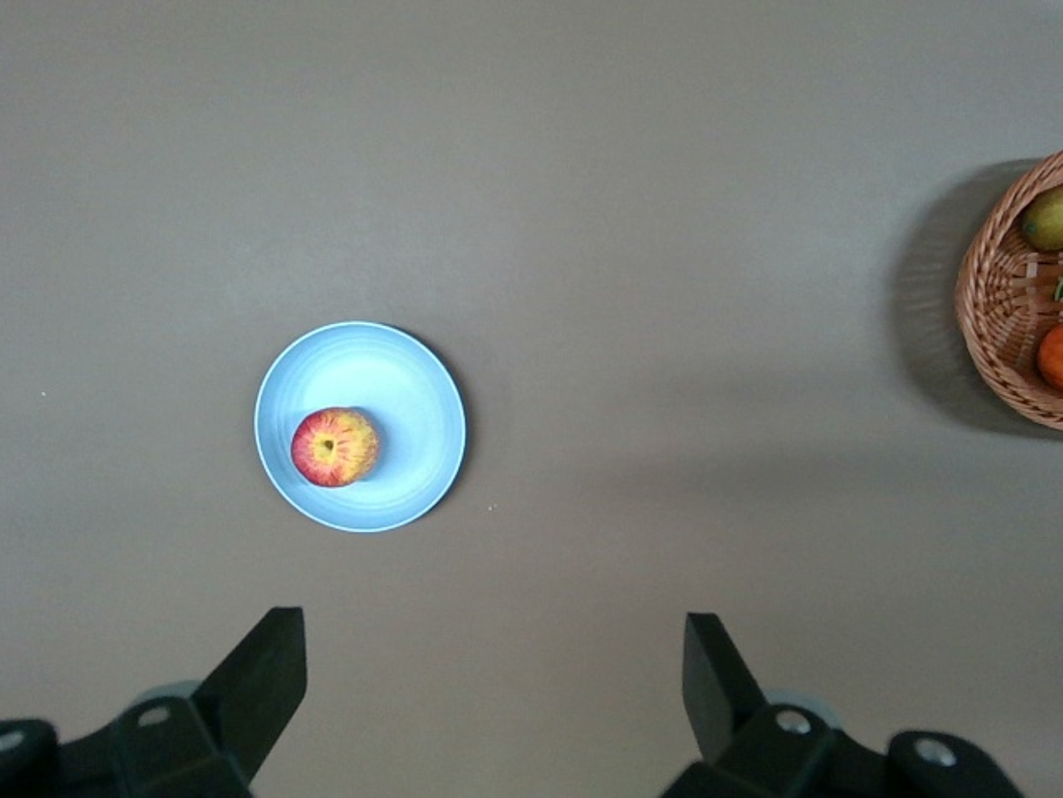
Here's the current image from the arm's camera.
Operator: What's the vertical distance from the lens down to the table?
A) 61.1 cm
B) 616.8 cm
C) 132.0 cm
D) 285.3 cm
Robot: A)
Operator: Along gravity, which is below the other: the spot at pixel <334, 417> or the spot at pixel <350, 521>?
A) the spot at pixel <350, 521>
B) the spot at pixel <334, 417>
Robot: A)
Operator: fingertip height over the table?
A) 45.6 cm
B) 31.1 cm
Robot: A)
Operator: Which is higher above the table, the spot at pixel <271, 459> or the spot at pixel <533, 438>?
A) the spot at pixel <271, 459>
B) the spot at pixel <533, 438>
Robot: A)
